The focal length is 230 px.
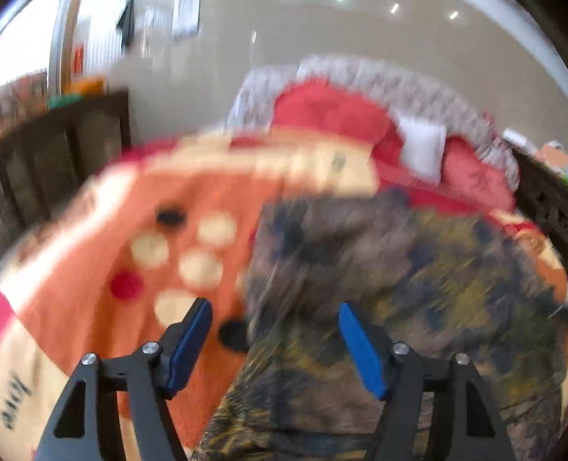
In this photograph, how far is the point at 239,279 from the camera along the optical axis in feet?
0.564

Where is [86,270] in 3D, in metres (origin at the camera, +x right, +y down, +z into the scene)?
(-0.168, 0.031, 0.138)

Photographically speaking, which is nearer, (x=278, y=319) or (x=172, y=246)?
(x=278, y=319)

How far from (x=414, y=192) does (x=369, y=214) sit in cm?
14.4

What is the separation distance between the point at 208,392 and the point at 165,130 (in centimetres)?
149.2

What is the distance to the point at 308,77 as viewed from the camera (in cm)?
71.5

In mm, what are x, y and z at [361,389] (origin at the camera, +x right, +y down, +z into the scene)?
(48, 94, 107)

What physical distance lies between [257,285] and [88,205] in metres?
0.305

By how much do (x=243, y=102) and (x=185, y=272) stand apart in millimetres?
802

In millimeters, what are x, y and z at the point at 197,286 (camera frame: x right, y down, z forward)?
(-66, 42, 161)

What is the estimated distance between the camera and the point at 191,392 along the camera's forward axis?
10.4 cm

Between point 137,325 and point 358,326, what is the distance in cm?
14.1

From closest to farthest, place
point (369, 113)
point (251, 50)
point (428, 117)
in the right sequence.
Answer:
point (369, 113) → point (428, 117) → point (251, 50)

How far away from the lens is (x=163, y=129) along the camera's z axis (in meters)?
1.201

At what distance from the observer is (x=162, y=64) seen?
3.153 feet

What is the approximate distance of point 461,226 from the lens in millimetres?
201

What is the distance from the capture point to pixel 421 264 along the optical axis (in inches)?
6.98

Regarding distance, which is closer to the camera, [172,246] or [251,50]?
[172,246]

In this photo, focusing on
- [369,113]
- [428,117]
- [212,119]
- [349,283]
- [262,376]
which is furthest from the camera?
[212,119]

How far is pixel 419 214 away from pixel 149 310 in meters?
0.261

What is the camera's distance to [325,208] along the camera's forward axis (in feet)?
0.645

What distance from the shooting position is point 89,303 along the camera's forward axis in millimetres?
119

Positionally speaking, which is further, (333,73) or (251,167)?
(333,73)
